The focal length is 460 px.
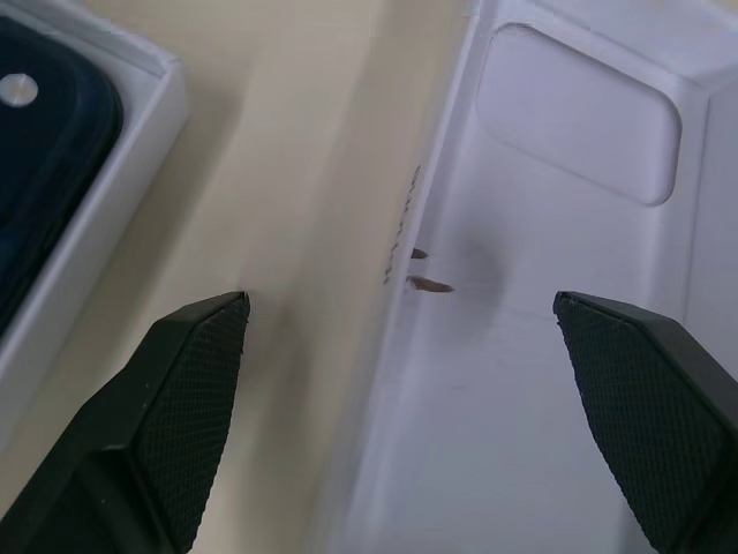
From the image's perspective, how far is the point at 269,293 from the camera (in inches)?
4.22

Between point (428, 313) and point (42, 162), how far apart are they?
3.40 inches

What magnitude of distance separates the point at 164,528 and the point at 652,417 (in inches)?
2.86

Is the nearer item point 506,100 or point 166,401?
point 166,401

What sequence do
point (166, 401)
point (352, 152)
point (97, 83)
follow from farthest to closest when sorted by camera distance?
1. point (352, 152)
2. point (97, 83)
3. point (166, 401)

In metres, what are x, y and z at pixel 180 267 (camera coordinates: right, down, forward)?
(-0.042, -0.002, 0.104)

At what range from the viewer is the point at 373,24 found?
0.128m

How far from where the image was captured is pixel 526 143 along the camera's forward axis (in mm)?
132

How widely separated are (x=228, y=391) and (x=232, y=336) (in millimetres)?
10

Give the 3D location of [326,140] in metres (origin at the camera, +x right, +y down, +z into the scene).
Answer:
(-0.009, -0.036, 0.119)

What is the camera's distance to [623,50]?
147 mm

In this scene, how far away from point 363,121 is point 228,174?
0.039m

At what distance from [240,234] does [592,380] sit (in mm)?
82

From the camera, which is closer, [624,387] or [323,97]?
[624,387]

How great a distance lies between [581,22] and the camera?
0.141 m

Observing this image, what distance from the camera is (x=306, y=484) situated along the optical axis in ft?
0.326

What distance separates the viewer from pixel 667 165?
145 mm

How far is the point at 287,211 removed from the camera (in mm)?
113

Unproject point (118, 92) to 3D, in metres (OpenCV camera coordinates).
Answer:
(-0.049, -0.037, 0.091)

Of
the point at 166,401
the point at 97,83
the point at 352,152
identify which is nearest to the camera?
the point at 166,401

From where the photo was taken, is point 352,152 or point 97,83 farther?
point 352,152

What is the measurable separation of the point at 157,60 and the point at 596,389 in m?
0.108

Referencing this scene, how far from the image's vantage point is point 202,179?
10.9 centimetres
